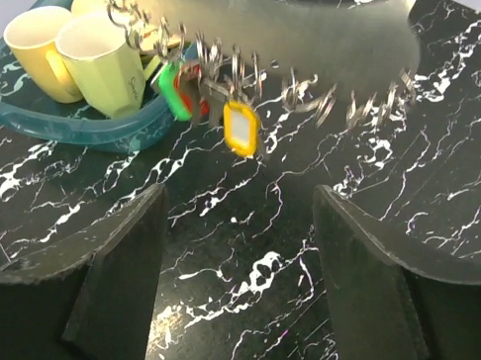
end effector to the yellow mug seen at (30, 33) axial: 31.5 cm
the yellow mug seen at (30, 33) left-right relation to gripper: Left
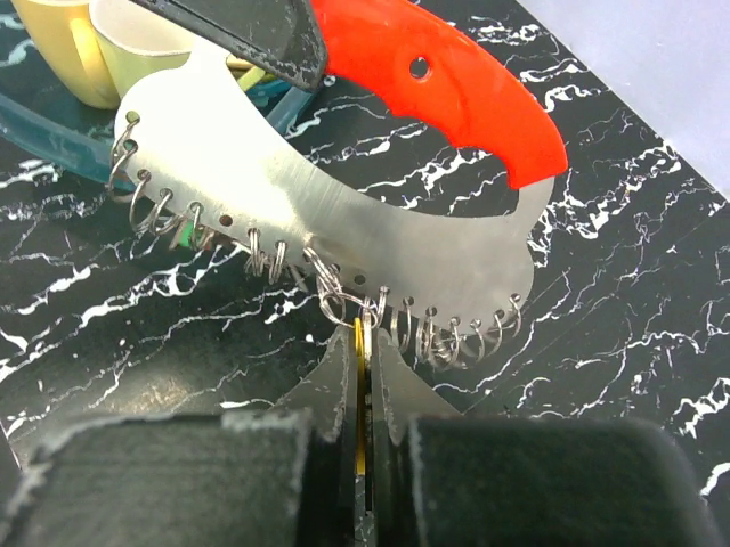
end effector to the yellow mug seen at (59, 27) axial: 25.7 cm
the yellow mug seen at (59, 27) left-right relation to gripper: Left
